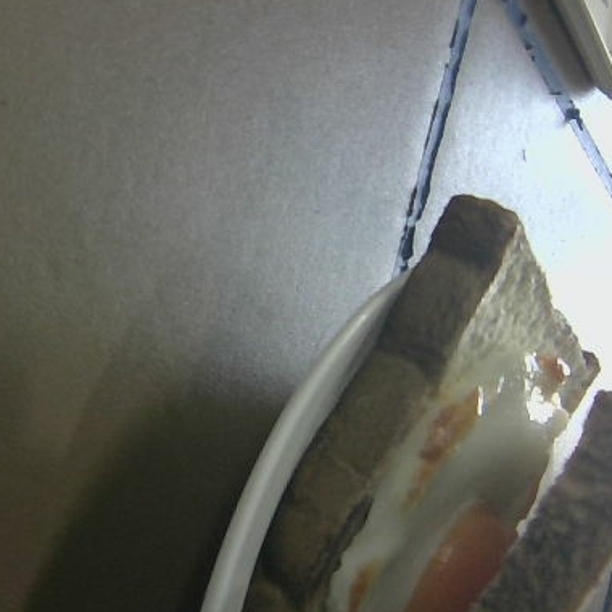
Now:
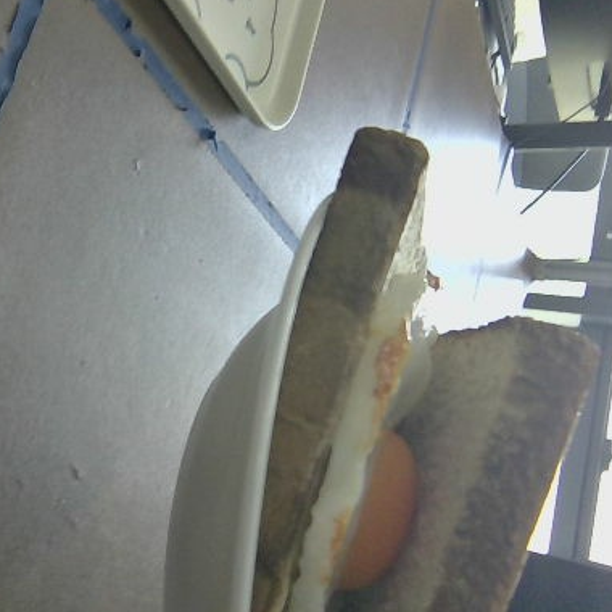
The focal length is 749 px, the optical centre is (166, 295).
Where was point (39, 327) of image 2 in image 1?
hidden
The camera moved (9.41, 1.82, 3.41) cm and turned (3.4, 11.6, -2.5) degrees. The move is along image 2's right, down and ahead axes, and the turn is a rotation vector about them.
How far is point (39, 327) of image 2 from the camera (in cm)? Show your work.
Same point in image 1: hidden, so can't triangulate
Depth by eye ≈ 25.9 cm
